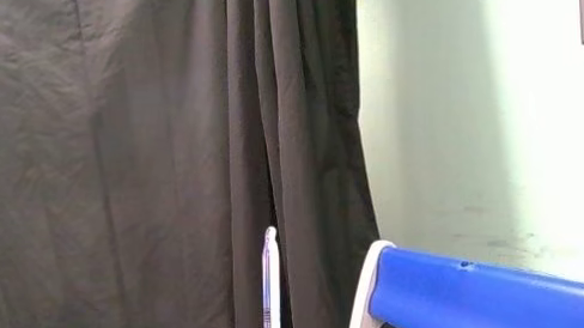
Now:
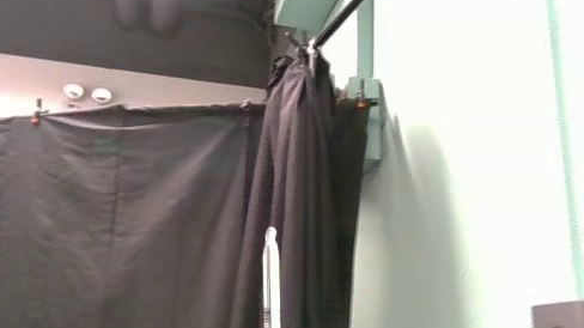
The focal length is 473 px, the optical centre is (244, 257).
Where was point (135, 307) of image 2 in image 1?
[125, 116]
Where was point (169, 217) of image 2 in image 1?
[138, 5]
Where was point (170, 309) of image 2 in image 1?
[162, 111]
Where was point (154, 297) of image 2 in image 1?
[143, 101]
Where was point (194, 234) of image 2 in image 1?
[171, 20]
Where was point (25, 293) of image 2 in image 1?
[8, 126]
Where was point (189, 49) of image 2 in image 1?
out of view
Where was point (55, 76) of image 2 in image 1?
out of view
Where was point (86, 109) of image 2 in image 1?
out of view
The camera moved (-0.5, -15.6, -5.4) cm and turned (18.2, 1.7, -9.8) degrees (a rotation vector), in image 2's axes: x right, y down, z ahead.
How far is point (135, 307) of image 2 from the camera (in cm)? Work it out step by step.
Same point in image 1: (125, 116)
Lens distortion: small
With the camera's turn undone = (125, 116) rotated by (-18.2, -1.7, 9.8) degrees = (128, 251)
Shift in y = 251 - 307 = -56 px
Pixels from centre = 251 - 257 = -6 px
Depth = (focal length · move down - pixels from centre · move ahead) / shift = (473 · (-15.6) - (-6) · (-5.4)) / (-56) = (-7378.8 - 32.4) / (-56) = -7411.2 / (-56) = 132.3 cm
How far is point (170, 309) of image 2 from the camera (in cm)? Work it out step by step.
Same point in image 1: (162, 111)
Lens distortion: small
With the camera's turn undone = (162, 111) rotated by (-18.2, -1.7, 9.8) degrees = (164, 252)
Shift in y = 252 - 309 = -57 px
Pixels from centre = 252 - 257 = -5 px
Depth = (focal length · move down - pixels from centre · move ahead) / shift = (473 · (-15.6) - (-5) · (-5.4)) / (-57) = (-7378.8 - 27) / (-57) = -7405.8 / (-57) = 129.9 cm
